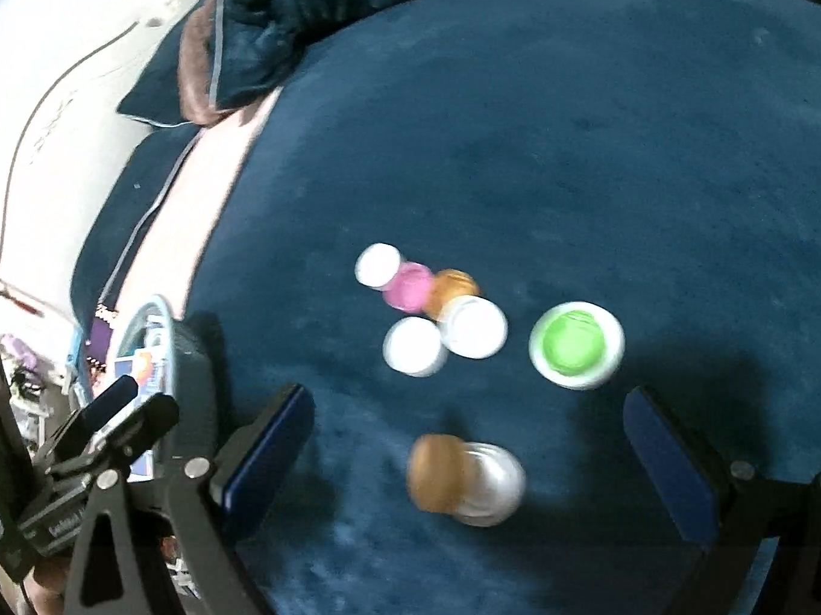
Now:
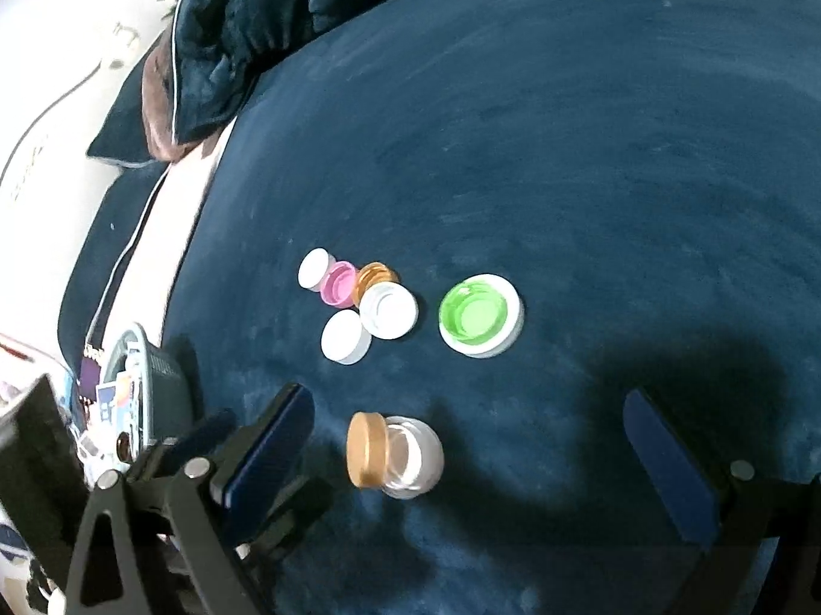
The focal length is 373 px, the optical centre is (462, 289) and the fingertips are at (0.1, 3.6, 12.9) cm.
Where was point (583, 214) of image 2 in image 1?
[681, 252]
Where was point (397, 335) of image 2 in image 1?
[481, 354]
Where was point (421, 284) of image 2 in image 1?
[506, 300]
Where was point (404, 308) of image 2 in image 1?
[491, 326]
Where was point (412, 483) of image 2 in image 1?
[490, 512]
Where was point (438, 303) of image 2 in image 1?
[529, 325]
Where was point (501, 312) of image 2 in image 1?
[600, 345]
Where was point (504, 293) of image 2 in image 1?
[605, 325]
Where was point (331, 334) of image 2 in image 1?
[397, 340]
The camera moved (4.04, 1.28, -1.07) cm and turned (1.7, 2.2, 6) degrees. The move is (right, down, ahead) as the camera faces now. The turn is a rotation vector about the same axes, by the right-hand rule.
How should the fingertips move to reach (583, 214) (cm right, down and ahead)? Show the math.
In image 1: (681, 252)
Lens distortion: too large to triangulate
Estimated depth ≈ 17.6 cm
Right of the camera ≈ 6.0 cm
Down from the camera ≈ -3.7 cm
From the fingertips = (right, down, depth) - fingertips = (6.0, -3.7, 17.6) - (0.1, 3.6, 12.9) = (5.9, -7.3, 4.7) cm
Between the fingers? no
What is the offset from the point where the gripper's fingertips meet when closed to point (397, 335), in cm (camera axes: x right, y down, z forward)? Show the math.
In image 1: (481, 354)
Lens distortion: small
Corrected for the turn = (481, 354) rotated by (-1.7, -2.2, -6) degrees = (474, 364)
Shift in x = 474 - 397 = 77 px
Pixels from centre = 474 - 462 = 12 px
Depth = (focal length · move right - pixels from centre · move ahead) / shift = (373 · 4.04 - 12 · (-1.07)) / 77 = (1506.92 - (-12.84)) / 77 = 1519.76 / 77 = 19.7 cm
Right of the camera = (x - centre x) · depth / focal length = (397 - 462) · 19.7 / 373 = -3.4 cm
Down from the camera = (y - centre y) · depth / focal length = (335 - 289) · 19.7 / 373 = 2.4 cm
From the fingertips = (right, down, depth) - fingertips = (-3.4, 2.4, 19.7) - (0.1, 3.6, 12.9) = (-3.5, -1.2, 6.8) cm
Between the fingers? no
